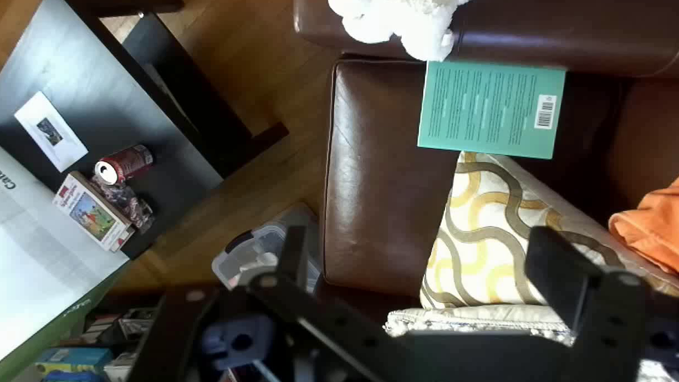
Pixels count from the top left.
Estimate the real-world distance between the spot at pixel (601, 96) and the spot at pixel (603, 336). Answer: 79.7 cm
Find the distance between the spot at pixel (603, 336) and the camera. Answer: 8.6 cm
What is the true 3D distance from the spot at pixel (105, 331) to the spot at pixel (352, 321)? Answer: 197.8 cm
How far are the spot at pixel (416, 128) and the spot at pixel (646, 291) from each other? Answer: 71.5 cm
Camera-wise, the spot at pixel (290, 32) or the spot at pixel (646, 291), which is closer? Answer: the spot at pixel (646, 291)
